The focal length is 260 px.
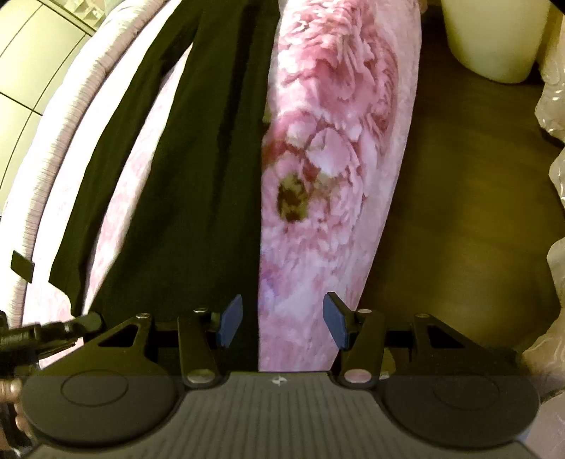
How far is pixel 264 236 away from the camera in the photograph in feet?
0.76

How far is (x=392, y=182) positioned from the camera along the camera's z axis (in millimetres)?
442

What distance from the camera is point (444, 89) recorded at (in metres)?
0.61

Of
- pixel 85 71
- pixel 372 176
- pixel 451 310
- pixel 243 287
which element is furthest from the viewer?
pixel 85 71

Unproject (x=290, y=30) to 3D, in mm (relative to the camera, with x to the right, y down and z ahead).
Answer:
(19, -270, 261)

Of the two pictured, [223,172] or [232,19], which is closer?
[223,172]

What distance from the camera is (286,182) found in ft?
0.77

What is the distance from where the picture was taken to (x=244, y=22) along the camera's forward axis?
0.29m

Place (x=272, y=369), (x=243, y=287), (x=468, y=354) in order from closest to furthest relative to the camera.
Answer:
(x=468, y=354) → (x=243, y=287) → (x=272, y=369)

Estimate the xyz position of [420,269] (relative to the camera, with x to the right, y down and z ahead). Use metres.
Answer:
(0.354, 0.075, 0.576)

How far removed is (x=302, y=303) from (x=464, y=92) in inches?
32.90

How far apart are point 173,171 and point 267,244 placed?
0.14 metres

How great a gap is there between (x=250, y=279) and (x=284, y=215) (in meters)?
0.07

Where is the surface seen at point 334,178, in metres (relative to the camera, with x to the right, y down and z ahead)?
(0.065, -0.067, 0.284)

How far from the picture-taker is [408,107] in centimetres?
44.3

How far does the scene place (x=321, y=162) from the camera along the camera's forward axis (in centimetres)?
26.2

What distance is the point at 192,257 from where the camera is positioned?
9.44 inches

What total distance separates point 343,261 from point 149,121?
0.37 meters

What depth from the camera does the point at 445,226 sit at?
1.852 ft

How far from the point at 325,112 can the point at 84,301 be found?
1.468 ft

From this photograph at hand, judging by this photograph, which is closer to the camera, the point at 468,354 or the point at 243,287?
the point at 468,354

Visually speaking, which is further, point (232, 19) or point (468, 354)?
point (232, 19)

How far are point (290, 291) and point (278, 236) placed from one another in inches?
2.52
